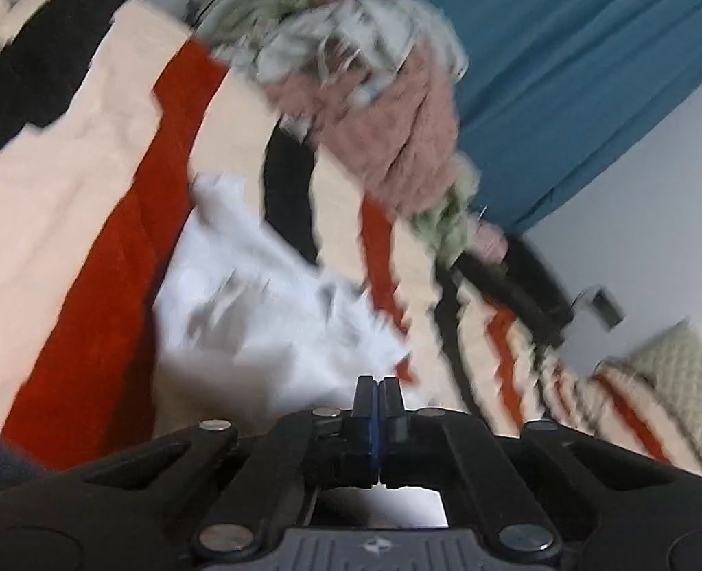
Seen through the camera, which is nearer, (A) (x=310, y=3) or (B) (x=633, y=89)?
(A) (x=310, y=3)

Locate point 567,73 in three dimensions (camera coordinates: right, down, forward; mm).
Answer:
(938, -923, 1953)

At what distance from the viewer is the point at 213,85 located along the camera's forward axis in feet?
2.282

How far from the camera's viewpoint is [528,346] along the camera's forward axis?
1.189 m

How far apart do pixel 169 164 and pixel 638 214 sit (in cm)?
217.4

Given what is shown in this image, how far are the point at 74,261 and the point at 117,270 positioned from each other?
0.036 meters

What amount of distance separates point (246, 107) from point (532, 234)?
6.660ft

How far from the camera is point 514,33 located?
182.7 cm

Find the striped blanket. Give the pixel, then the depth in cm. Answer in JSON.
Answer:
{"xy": [16, 227], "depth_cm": 28.5}

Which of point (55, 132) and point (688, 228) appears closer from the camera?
point (55, 132)

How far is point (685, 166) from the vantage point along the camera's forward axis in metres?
1.957

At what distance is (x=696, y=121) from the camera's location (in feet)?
6.537

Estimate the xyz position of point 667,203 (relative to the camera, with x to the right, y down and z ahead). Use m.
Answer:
(1.410, -0.359, 1.959)

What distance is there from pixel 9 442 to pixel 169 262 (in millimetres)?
207

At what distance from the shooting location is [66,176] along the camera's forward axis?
0.351 metres

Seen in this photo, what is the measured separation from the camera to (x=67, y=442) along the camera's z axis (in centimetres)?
24.4

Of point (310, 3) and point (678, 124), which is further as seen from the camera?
point (678, 124)

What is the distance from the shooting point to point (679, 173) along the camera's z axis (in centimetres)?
196.8
